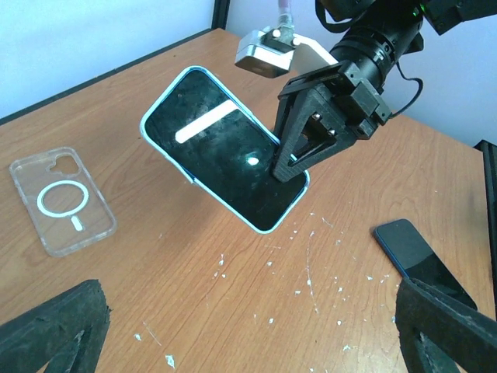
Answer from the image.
**width of the phone at 200,127? Roughly is fine.**
Around 3 inches

**Compute the real length of the phone at 200,127. Roughly is fine.**
Around 6 inches

**For this image, determine the depth of the light blue case. Roughly is fine.**
Around 9 inches

